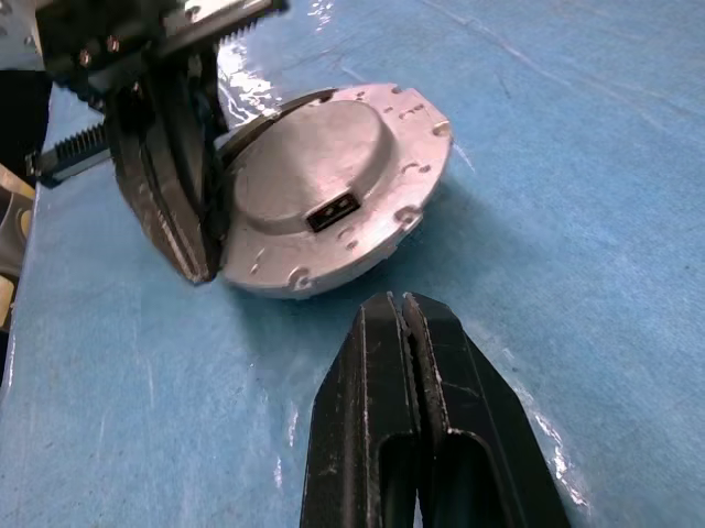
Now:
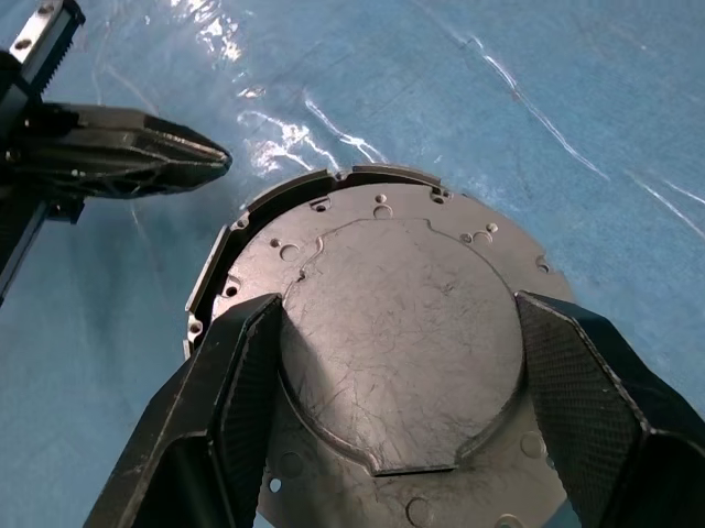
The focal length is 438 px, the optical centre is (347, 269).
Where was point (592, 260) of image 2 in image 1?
[554, 128]
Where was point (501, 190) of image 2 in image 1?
[487, 96]
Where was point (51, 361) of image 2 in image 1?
[114, 237]
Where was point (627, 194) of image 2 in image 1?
[582, 90]
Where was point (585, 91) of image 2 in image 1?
[554, 39]
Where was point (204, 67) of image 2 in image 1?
[264, 57]
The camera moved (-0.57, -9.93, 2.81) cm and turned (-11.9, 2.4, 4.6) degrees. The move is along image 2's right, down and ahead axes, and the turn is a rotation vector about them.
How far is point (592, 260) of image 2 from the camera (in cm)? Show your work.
Match in image 1: (554, 128)
Lens distortion: small
Corrected for the turn = (554, 128) rotated by (11.9, -2.4, -4.6) degrees = (534, 5)
Disparity in y = 5 - 260 = -255 px
Pixels from centre = 5 - 269 = -264 px
Depth = (focal length × move down - pixels from centre × move ahead) / disparity = (438 × (-9.93) - (-264) × 2.81) / (-255) = (-4349.34 - (-741.84)) / (-255) = -3607.5 / (-255) = 14.1 cm
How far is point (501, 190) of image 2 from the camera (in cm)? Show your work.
Match in image 1: (487, 96)
Lens distortion: small
Corrected for the turn = (487, 96) rotated by (11.9, -2.4, -4.6) degrees = (462, -29)
Disparity in y = -29 - 190 = -219 px
Pixels from centre = -29 - 269 = -298 px
Depth = (focal length × move down - pixels from centre × move ahead) / disparity = (438 × (-9.93) - (-298) × 2.81) / (-219) = (-4349.34 - (-837.38)) / (-219) = -3511.96 / (-219) = 16.0 cm
